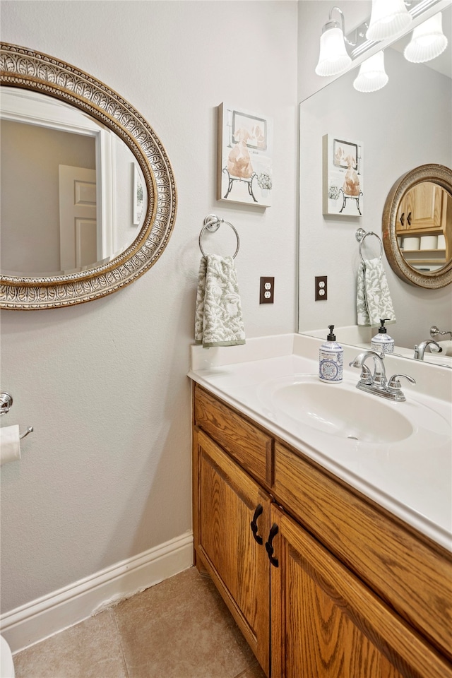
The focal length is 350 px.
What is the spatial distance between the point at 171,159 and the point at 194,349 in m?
0.68

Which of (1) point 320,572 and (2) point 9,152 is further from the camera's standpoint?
(2) point 9,152

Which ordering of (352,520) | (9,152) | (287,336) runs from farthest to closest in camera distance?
(287,336)
(9,152)
(352,520)

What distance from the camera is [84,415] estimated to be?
3.82ft

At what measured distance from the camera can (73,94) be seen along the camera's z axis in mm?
1021

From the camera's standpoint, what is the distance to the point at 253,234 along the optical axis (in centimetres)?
142

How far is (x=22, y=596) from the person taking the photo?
111cm

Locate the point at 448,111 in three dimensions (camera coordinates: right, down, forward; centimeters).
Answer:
(61, -62, 95)

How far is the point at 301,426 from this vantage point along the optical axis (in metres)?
0.82

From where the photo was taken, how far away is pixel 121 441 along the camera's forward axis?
124 cm

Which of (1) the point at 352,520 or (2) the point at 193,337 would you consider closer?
(1) the point at 352,520

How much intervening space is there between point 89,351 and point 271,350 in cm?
75

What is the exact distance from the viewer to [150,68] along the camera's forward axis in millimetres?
1158

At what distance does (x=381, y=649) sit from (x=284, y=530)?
28 centimetres

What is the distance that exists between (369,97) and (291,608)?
154cm

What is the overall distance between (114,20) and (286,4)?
783mm

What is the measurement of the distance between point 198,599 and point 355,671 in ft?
2.63

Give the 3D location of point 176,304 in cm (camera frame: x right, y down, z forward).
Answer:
(-18, -13, 129)

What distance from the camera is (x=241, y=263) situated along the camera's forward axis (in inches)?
55.1

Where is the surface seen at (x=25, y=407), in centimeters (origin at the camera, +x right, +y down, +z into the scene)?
(-62, 21, 107)

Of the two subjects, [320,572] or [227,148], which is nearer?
[320,572]

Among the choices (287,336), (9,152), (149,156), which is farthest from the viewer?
(287,336)

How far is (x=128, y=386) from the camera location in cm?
123
